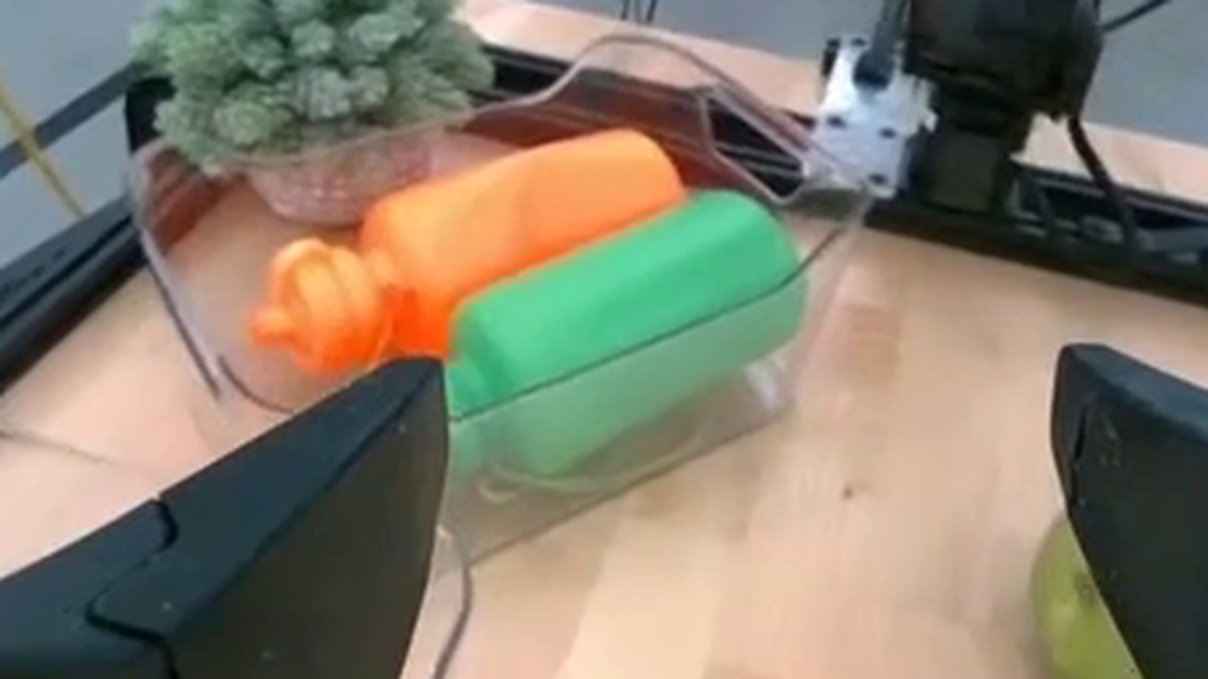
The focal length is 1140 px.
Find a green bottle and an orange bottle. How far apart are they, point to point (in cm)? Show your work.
Green bottle: pixel (667, 306), depth ≈ 42.8 cm
Orange bottle: pixel (362, 302), depth ≈ 42.9 cm
Gap in the image plane ≈ 11.5 cm
Depth gap = 42.9 − 42.8 = 0.1 cm
Straight-line distance = √(gap in the image plane² + depth gap²) = √(11.5² + 0.1²) = 11.5 cm
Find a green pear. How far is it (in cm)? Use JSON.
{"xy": [1094, 666], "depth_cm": 36.0}
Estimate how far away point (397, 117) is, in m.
0.508
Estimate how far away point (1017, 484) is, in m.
0.459
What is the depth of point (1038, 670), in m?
0.388
